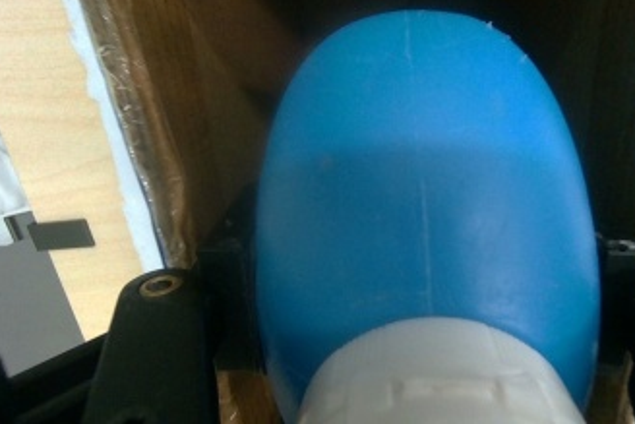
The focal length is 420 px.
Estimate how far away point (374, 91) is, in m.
0.074
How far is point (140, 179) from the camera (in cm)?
7.9
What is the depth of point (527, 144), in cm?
7.2
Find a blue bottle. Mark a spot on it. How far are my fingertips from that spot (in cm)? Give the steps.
Where the fingertips would meet: pixel (398, 219), depth ≈ 11.4 cm
Blue bottle: pixel (423, 212), depth ≈ 6.7 cm
Forward = object depth - fingertip depth = 6.7 - 11.4 = -4.7 cm
Right of the fingertips ≈ 0.0 cm
Down from the fingertips ≈ -0.4 cm
Distance = sqrt(forward^2 + right^2 + down^2) = sqrt((-4.7)^2 + 0.0^2 + (-0.4)^2) = 4.7 cm
